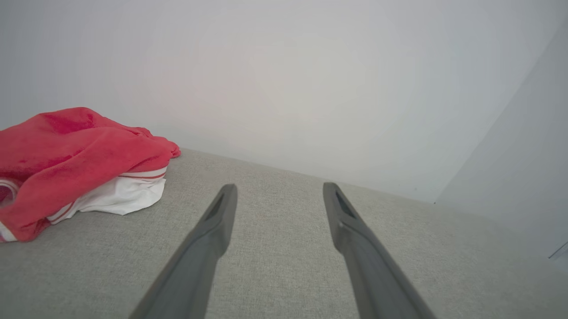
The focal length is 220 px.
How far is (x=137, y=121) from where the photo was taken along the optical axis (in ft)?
1.88

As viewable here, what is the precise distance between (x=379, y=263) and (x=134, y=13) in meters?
0.64

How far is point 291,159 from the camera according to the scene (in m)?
0.65

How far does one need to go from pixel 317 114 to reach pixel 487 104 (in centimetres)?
47.8

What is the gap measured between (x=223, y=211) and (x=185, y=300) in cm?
3.3

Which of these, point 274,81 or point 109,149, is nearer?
point 109,149

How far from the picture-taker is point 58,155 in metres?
0.22

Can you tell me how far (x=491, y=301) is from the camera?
0.28 meters

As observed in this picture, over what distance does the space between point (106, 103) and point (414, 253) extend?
75.4cm

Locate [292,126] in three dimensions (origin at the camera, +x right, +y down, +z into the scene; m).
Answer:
(0.026, -0.118, 0.596)

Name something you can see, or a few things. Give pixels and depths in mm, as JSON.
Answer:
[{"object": "garment", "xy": [67, 160], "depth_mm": 220}]

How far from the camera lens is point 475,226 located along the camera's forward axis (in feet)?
1.54

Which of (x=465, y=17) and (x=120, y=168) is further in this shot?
(x=465, y=17)

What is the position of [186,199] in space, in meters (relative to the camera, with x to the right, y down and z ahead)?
(-0.135, 0.043, 0.301)

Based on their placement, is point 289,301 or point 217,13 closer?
point 289,301

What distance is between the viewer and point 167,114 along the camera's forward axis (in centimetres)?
56.5

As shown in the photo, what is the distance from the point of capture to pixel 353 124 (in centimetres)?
60.0

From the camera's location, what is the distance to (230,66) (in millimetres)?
515
